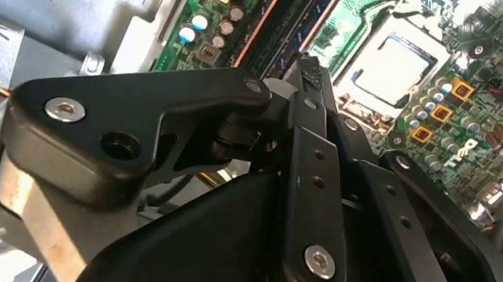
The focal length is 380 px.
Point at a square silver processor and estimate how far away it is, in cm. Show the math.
Pixel: (400, 58)
Opposite edges: (359, 103), (424, 31)
Apparent span = √((424 - 359)² + (103 - 31)²) = 97 px
Physical span ≈ 5.6 cm
Depth = focal length × physical span / apparent span = 380 × 5.6 / 97 = 21.9 cm
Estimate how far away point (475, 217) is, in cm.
28.0
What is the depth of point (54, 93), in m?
0.07
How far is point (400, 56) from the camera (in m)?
0.22
